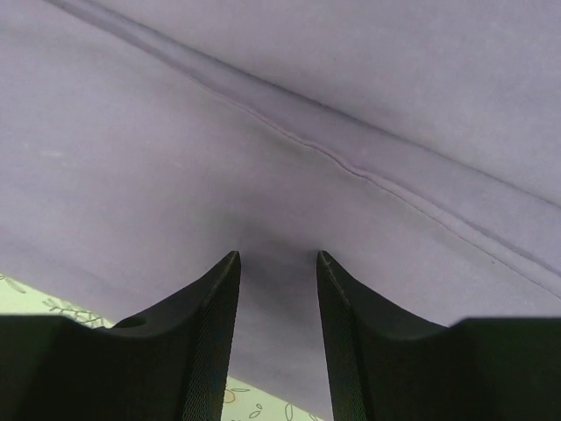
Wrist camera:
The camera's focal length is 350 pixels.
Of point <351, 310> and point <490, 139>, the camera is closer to point <351, 310>.
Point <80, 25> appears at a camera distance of 130 millimetres.
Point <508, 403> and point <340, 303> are 62 millimetres apart.
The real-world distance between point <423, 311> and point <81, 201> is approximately 163 millimetres.
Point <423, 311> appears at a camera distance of 157 millimetres.
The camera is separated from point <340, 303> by 91 millimetres.
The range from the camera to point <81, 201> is 154 millimetres.
